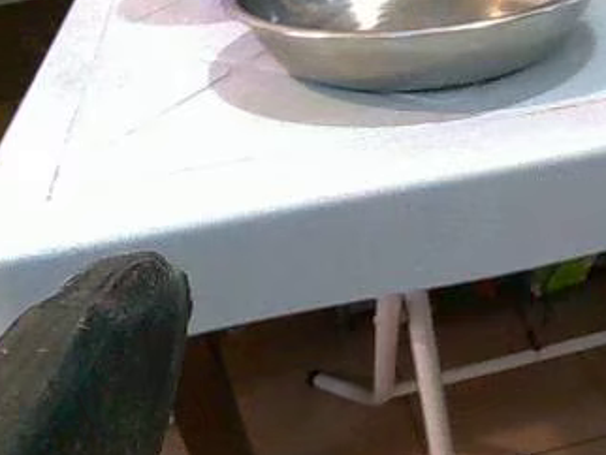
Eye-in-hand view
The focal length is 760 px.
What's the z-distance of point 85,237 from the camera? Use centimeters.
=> approximately 22.8 centimeters
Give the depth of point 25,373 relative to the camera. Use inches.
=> approximately 2.8 inches
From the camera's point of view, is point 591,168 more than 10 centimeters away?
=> yep
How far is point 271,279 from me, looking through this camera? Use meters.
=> approximately 0.234 meters
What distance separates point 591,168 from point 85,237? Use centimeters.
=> approximately 15.3 centimeters
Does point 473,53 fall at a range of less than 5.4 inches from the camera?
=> nope
